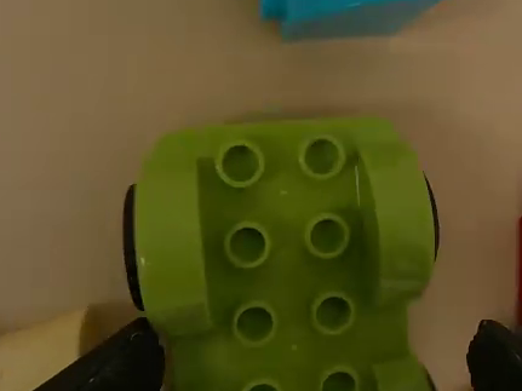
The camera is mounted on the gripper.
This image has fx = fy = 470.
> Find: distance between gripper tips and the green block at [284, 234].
~1 inch
